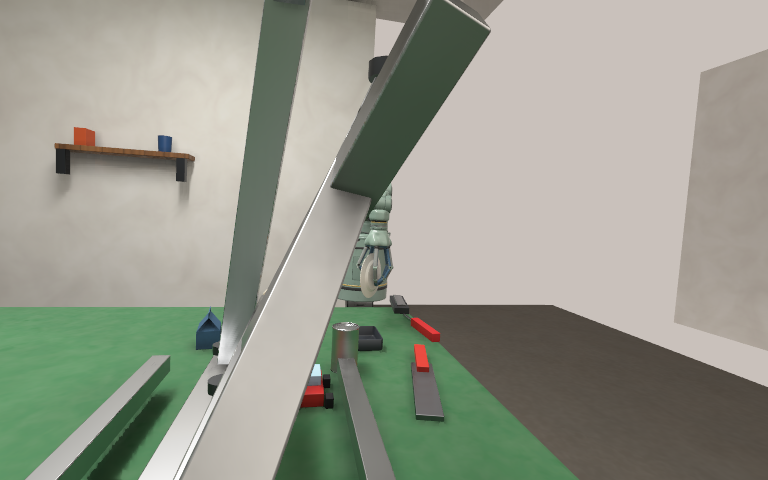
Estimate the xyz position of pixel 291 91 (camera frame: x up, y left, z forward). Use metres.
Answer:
(0.207, 0.129, 0.529)

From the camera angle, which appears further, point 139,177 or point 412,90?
point 139,177

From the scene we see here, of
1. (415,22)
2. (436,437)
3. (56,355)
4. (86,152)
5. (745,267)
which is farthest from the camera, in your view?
(745,267)

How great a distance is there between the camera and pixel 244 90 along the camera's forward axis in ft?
10.37

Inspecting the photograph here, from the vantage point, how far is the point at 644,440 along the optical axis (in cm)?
209.9

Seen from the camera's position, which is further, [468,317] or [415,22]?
[468,317]

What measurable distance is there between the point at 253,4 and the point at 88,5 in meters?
1.21

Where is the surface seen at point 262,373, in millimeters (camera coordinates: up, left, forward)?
(-70, 64, 200)

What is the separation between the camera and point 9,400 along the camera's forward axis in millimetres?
722

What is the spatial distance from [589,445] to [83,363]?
2.28 meters

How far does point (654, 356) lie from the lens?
349.0cm

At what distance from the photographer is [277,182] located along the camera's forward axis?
596 millimetres

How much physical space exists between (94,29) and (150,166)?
1.09 m

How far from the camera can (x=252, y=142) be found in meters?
0.56

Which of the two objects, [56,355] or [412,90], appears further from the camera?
[56,355]

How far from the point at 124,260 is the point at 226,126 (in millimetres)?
1368

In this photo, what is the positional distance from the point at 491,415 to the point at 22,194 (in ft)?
12.22

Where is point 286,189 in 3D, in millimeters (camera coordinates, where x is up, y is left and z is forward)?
(439, 848, 3292)

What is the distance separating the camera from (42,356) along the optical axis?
3.042 ft

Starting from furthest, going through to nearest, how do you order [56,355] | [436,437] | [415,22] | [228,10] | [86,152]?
[228,10]
[86,152]
[56,355]
[436,437]
[415,22]

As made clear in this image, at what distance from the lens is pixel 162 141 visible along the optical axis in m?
2.95

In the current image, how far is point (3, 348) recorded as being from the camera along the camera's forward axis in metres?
0.96

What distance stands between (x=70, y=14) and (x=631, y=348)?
5.58m
